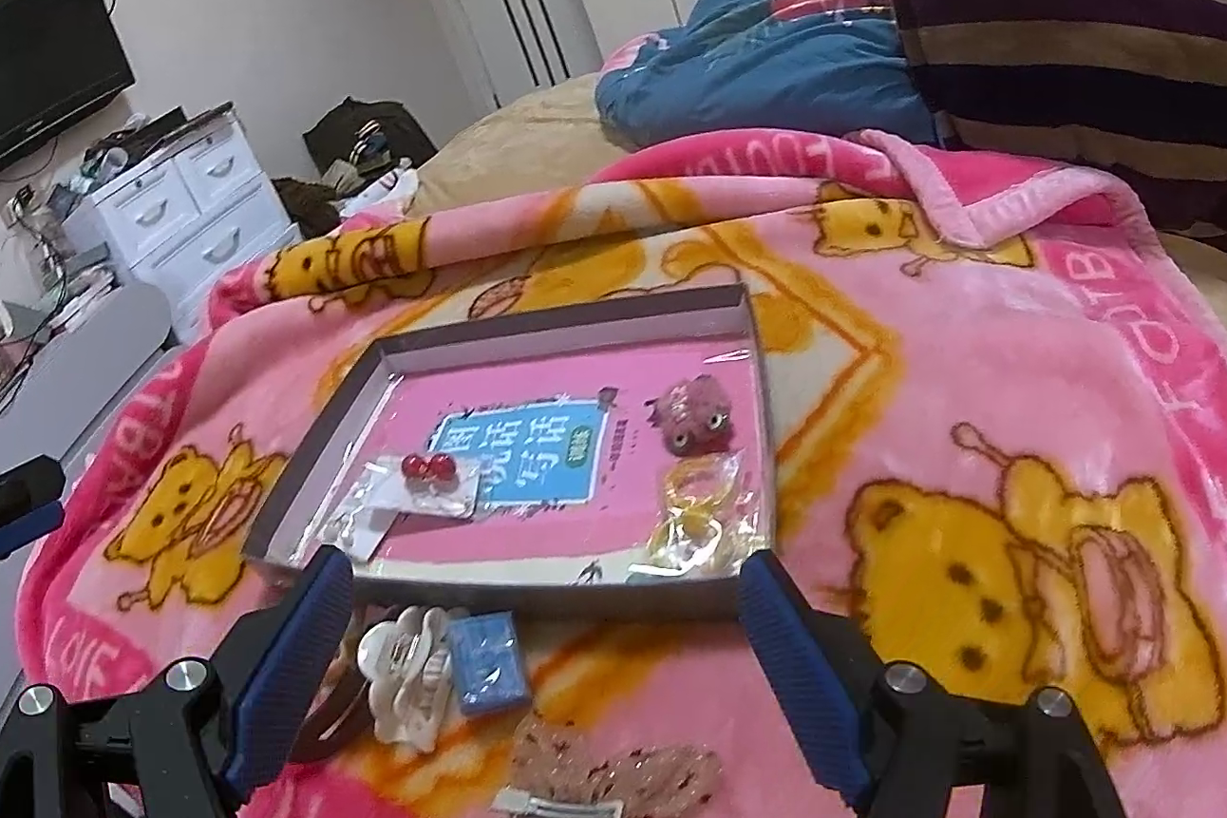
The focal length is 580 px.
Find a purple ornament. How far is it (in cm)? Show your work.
Location: (689, 413)
Opposite edges: (651, 424), (733, 409)
Size in the image = √((733 - 651)² + (424 - 409)²) = 83 px
True size ≈ 4.8 cm
Distance = focal length × true size / size in the image = 580 × 4.8 / 83 = 33.5 cm
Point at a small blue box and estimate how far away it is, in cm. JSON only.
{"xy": [489, 660], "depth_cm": 23.6}
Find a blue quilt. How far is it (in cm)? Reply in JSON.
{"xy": [760, 57], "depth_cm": 52.5}
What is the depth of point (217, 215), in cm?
135.7
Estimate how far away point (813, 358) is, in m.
0.351
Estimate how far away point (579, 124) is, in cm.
106.4
